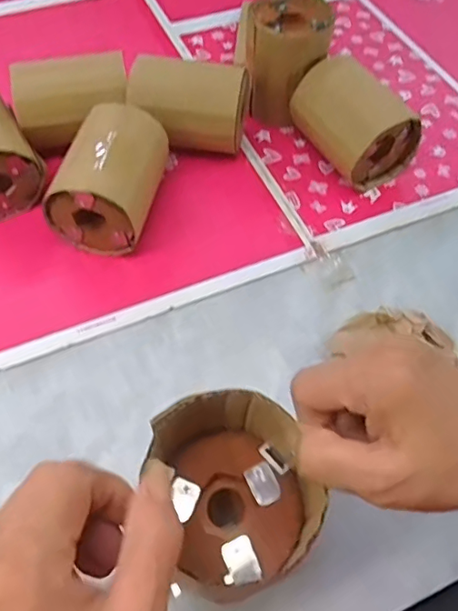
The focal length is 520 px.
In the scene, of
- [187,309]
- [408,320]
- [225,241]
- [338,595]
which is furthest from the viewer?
[225,241]

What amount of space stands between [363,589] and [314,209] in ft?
1.083

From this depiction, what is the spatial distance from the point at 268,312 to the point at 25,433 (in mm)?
217

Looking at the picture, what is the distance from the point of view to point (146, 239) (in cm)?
50.3

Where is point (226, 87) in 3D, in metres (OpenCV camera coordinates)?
(-0.002, -0.208, 0.493)

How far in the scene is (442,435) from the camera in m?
0.207

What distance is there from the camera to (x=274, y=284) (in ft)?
1.561

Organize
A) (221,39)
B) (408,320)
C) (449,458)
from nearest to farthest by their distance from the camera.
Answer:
(449,458), (408,320), (221,39)

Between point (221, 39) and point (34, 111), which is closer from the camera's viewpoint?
point (34, 111)

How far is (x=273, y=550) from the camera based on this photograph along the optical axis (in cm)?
27.1

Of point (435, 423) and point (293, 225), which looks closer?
point (435, 423)

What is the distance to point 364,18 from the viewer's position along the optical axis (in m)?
0.713

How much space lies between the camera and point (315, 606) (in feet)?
1.143

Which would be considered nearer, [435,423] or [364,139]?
[435,423]

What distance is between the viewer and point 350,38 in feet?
2.227

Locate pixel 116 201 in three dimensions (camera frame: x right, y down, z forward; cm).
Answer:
(-9.1, -8.5, 42.1)

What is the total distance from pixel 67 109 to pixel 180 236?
0.166m

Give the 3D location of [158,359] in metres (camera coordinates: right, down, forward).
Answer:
(-0.058, 0.044, 0.433)

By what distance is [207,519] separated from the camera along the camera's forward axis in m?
0.288

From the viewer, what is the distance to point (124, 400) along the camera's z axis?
0.416 meters

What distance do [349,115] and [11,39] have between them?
0.482 metres

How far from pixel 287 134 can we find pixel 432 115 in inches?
6.96

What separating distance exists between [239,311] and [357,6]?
537mm
